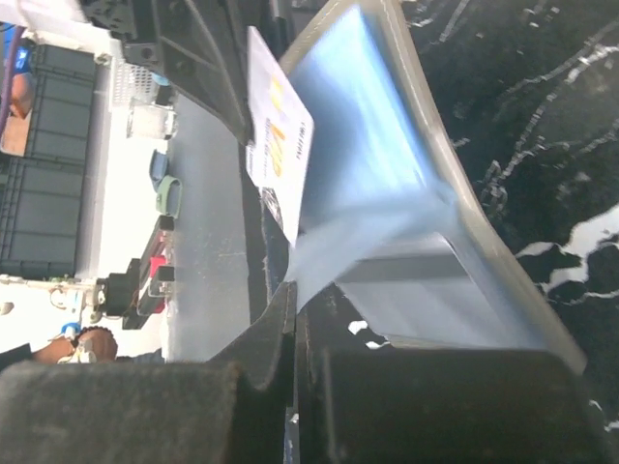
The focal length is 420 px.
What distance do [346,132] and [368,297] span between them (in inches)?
2.56

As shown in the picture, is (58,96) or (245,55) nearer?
(245,55)

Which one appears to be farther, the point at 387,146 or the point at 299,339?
the point at 387,146

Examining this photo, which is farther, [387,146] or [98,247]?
[98,247]

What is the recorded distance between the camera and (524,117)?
181 millimetres

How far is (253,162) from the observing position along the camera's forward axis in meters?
0.204

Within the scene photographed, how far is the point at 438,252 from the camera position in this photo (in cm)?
13.7

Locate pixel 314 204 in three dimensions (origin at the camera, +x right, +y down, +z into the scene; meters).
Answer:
(0.002, -0.011, 0.162)

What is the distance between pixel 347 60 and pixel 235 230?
380 millimetres

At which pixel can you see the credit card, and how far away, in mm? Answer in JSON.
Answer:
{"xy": [280, 130], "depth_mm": 161}

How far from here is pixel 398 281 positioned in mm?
152

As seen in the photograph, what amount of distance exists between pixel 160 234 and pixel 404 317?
792mm

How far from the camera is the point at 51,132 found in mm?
2312

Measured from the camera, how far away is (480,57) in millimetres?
205

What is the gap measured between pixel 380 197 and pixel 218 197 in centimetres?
46.6

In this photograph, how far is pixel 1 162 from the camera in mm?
2143

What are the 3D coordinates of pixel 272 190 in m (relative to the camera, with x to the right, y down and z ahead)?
(-0.017, -0.019, 0.190)

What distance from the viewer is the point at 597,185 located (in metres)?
0.152
